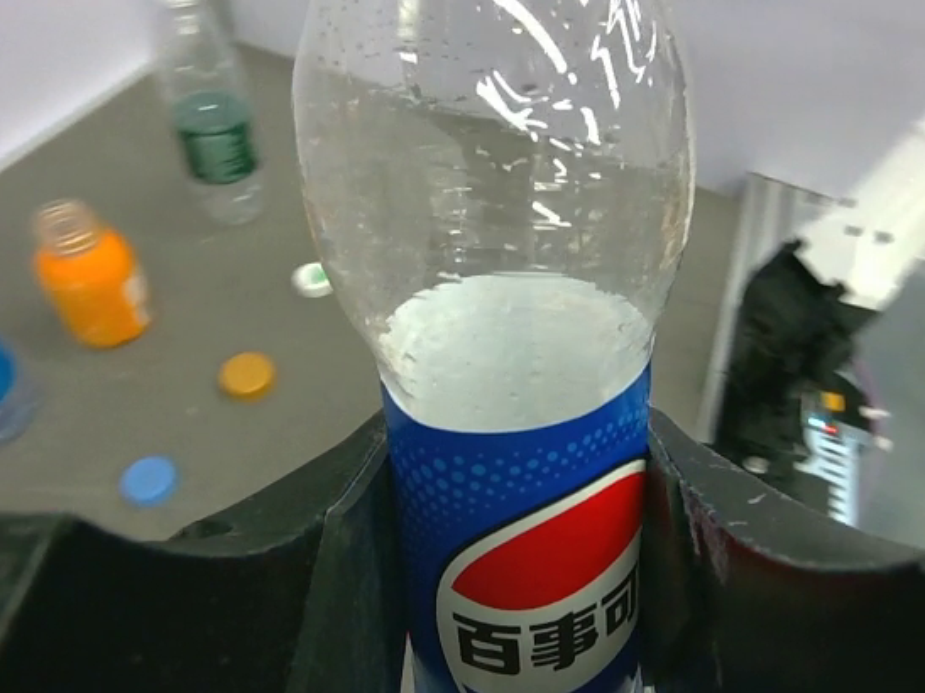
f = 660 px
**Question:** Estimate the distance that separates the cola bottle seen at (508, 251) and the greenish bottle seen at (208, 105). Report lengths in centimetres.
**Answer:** About 53.5cm, straight-line.

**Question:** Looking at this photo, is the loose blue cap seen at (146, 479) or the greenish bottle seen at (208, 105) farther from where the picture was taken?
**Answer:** Probably the greenish bottle.

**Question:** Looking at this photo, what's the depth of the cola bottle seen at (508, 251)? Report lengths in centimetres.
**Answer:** 9.0cm from the camera.

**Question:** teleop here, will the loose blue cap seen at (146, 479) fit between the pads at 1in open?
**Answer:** No

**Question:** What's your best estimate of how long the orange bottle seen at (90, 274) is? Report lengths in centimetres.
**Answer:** Around 11.9cm, longest side.

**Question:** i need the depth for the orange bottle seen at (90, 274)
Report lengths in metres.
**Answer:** Approximately 0.474m.

